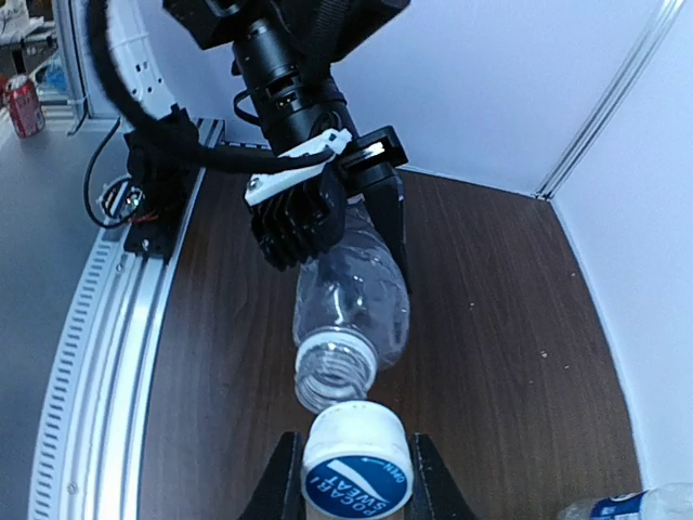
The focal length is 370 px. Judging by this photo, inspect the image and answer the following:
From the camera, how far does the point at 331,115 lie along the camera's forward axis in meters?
0.199

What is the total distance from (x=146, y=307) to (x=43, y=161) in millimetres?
376

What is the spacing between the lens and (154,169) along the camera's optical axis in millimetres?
398

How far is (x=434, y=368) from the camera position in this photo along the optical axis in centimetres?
43.8

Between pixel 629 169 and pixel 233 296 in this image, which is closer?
pixel 233 296

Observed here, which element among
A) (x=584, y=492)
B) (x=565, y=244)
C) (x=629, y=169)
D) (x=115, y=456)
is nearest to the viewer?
(x=115, y=456)

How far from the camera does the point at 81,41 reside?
0.421 m

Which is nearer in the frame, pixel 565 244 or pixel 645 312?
pixel 645 312

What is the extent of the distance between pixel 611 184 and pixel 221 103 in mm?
766

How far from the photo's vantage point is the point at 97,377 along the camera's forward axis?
1.064 ft

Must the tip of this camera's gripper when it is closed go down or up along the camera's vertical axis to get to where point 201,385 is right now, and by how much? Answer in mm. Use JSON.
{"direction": "down", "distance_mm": 83}

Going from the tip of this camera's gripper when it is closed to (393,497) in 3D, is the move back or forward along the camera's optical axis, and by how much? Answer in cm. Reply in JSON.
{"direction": "back", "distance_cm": 3.0}

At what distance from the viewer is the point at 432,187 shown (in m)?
0.646

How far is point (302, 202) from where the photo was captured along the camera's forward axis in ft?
0.464

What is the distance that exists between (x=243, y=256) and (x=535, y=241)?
520 mm

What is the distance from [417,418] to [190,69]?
640 mm

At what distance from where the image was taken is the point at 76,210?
435 mm

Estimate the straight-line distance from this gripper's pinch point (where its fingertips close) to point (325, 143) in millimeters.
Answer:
118

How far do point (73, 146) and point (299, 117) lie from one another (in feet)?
1.858

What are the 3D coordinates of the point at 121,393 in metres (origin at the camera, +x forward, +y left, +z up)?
(0.323, 0.247, -0.146)

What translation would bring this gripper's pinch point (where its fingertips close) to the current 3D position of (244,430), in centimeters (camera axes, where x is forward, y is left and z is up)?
(25.0, 11.4, -12.5)

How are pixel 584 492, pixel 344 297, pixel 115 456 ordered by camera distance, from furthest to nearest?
pixel 584 492 → pixel 115 456 → pixel 344 297

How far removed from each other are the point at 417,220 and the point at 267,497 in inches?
21.69

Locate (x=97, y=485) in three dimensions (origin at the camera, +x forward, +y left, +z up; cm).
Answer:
(25.9, 25.6, -23.0)

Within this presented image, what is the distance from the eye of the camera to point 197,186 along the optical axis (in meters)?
0.518

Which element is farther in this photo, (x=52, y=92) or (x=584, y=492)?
(x=52, y=92)

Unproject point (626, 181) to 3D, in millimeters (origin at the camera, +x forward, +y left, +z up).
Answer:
(557, -525, 146)
